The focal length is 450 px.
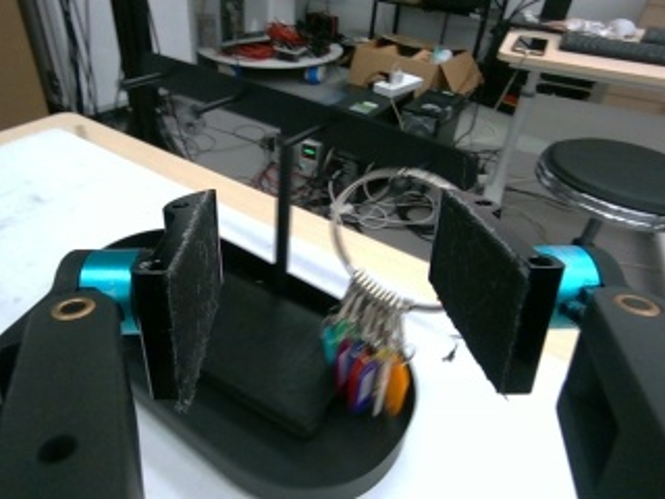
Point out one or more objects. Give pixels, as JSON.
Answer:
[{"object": "ring", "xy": [385, 175]}]

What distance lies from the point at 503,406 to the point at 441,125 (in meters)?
1.473

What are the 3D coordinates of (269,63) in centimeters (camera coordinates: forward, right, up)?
(272.2, -39.1, 113.4)

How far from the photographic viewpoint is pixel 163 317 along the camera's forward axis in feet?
0.249

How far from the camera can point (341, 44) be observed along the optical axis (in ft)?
10.195

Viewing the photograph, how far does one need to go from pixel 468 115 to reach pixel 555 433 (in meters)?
2.458

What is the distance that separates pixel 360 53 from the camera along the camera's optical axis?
103.58 inches

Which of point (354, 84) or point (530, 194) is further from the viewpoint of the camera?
point (354, 84)

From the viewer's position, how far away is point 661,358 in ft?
0.209

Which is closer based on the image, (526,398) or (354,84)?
(526,398)

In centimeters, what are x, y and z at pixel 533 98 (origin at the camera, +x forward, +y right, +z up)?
(157.9, 66.8, 50.7)

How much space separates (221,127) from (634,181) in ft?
6.252

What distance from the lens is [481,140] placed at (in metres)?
2.270

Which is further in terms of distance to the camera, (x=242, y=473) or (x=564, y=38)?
(x=564, y=38)

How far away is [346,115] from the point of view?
0.261 m

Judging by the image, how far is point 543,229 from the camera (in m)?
1.721

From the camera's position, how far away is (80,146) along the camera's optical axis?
1.968 ft

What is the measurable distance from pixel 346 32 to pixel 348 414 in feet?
11.478
